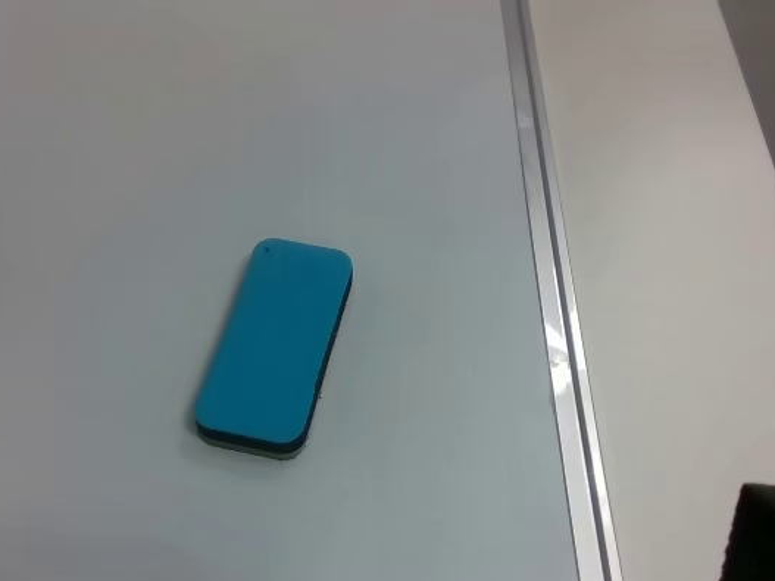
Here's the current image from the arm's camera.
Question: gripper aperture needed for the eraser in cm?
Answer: Roughly 5.1 centimeters

